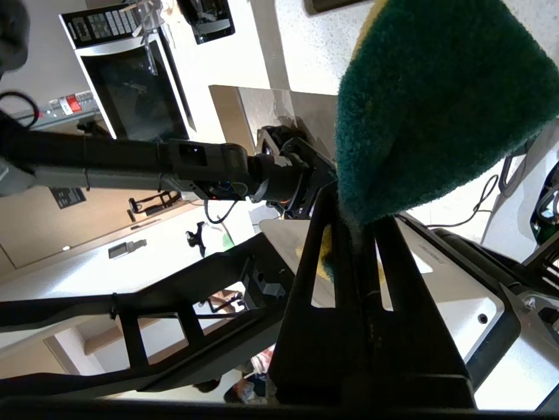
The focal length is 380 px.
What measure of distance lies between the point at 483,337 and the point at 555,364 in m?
0.079

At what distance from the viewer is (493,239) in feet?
3.588

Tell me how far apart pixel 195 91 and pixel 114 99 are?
0.275m

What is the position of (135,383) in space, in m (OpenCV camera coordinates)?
(-0.100, 0.122, 0.272)

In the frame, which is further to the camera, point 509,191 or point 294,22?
point 509,191

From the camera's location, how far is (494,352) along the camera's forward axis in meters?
0.390

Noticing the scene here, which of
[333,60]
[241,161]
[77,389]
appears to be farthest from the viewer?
[241,161]

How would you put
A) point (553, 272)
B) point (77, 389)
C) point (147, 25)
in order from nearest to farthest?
point (77, 389), point (553, 272), point (147, 25)

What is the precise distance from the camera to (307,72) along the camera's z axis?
543 mm

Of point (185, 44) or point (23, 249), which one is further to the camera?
point (23, 249)

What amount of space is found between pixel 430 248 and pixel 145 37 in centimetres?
115.8

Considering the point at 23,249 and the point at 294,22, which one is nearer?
the point at 294,22

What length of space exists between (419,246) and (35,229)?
3.197m

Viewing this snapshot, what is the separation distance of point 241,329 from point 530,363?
0.296 m

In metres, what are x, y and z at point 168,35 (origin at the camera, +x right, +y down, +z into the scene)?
(-0.356, -0.565, 1.252)

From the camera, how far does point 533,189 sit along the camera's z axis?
0.923 metres

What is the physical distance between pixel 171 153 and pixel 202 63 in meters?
0.581

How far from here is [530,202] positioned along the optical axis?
940 mm

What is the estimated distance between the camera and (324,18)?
0.453 metres

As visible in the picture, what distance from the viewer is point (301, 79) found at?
1.855ft

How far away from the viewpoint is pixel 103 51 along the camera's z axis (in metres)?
1.246

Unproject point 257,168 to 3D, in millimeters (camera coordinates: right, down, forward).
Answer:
(-36, -71, 653)

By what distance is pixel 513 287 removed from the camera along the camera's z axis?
476 millimetres
